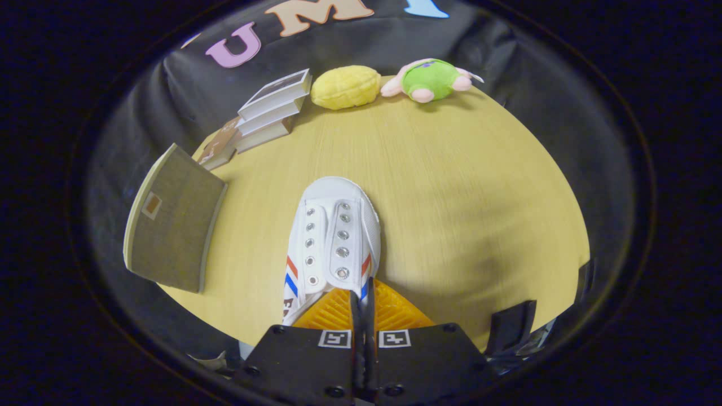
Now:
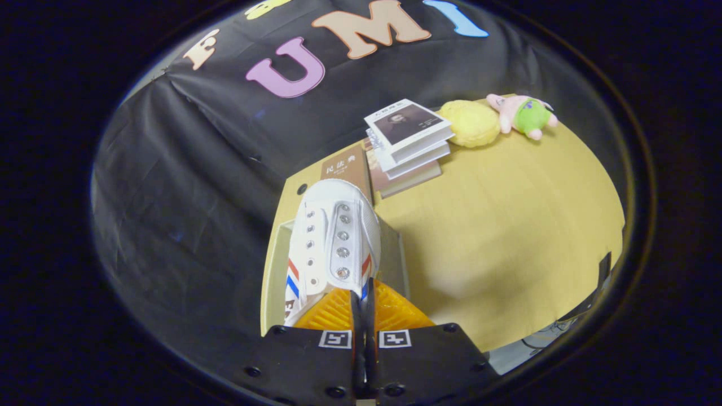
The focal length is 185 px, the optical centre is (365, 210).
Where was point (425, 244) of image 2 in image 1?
[236, 198]
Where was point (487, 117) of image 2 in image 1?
[353, 75]
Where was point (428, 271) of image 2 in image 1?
[228, 225]
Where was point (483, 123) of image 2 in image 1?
[342, 81]
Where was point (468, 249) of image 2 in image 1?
[259, 209]
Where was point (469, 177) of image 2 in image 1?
[307, 137]
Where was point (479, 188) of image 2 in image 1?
[308, 148]
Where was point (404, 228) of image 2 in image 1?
[233, 183]
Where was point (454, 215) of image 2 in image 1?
[268, 173]
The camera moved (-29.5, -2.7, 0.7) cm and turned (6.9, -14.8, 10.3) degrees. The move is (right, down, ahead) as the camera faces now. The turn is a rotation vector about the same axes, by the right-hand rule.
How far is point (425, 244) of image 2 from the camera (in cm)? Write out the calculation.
Same point in image 1: (236, 198)
Lens distortion: too large to triangulate
Estimated depth ≈ 36.0 cm
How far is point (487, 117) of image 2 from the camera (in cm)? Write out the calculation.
Same point in image 1: (353, 75)
Lens distortion: too large to triangulate
Estimated depth ≈ 32.3 cm
